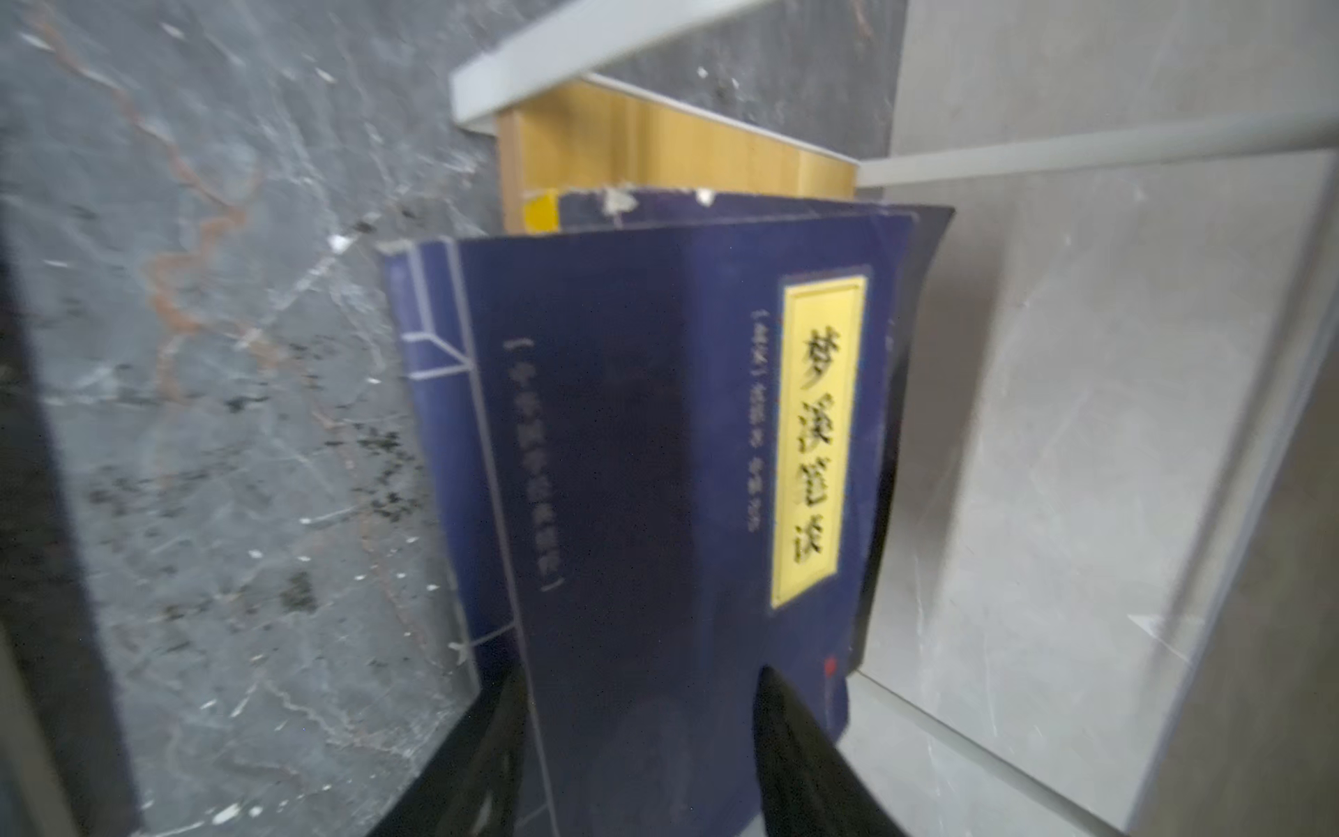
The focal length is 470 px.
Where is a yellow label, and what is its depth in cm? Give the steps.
Location: (822, 436)
Edge pixels: (793, 599), (826, 280)
Size in the image = √((826 − 793)² + (599 − 280)²) = 321 px
Physical size ≈ 9.2 cm
Depth = focal length × physical size ÷ size in the image = 470 × 9.2 ÷ 321 = 13.5 cm
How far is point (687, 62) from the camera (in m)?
0.196
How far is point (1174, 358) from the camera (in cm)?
28.4
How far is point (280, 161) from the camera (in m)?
0.114
